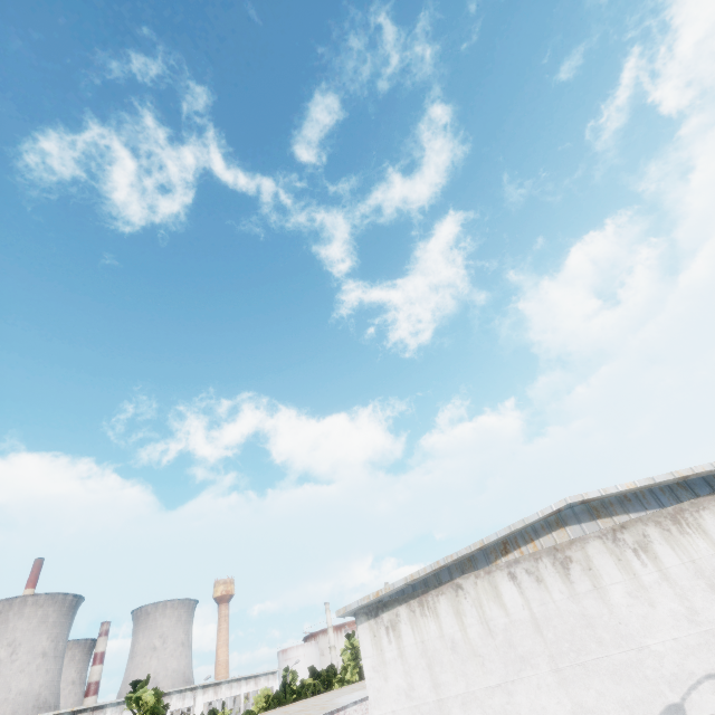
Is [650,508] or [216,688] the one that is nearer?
[650,508]

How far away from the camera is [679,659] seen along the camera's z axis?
888 centimetres

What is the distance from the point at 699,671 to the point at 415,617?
7182 millimetres

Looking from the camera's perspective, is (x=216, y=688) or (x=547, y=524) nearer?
(x=547, y=524)

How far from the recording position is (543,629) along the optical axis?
10266 millimetres

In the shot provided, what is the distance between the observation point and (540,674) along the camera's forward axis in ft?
32.2

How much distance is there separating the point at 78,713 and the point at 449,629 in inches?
2008

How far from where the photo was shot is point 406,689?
35.8 ft

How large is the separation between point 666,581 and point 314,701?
30.1m

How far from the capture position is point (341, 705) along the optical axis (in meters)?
24.3

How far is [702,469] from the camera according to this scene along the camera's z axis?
33.1 ft

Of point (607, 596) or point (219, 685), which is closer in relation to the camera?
point (607, 596)

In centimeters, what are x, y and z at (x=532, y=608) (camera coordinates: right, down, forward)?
(519, 744, 1061)

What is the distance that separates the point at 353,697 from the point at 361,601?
22.8 meters

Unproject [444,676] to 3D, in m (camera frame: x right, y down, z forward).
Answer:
(2.59, 9.54, 10.70)

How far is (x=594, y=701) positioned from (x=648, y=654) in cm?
182

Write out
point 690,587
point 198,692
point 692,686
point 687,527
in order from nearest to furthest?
1. point 692,686
2. point 690,587
3. point 687,527
4. point 198,692

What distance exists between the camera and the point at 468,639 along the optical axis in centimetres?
1088

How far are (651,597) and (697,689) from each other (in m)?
1.85

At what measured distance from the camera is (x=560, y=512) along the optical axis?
1154cm

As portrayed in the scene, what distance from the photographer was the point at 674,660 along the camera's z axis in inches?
351

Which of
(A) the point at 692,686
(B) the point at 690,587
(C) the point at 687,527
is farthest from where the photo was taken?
(C) the point at 687,527

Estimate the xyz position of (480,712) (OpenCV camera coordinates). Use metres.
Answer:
(3.43, 9.87, 9.95)
